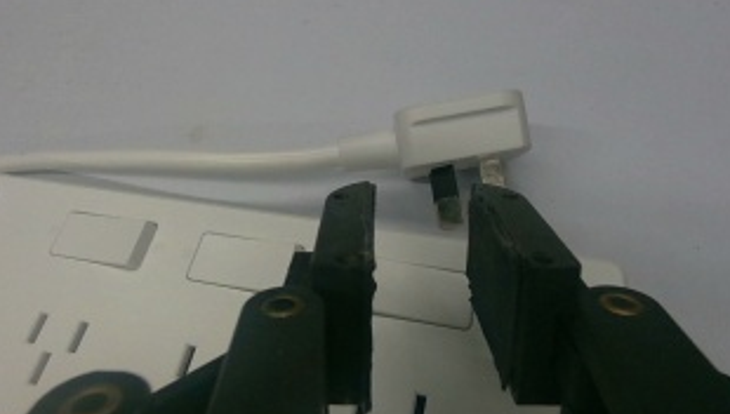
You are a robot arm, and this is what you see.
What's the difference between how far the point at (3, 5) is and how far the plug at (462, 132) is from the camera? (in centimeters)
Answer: 11.4 centimeters.
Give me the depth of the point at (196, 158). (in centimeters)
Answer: 18.2 centimeters.
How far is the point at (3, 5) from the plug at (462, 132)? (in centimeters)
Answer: 24.7 centimeters.
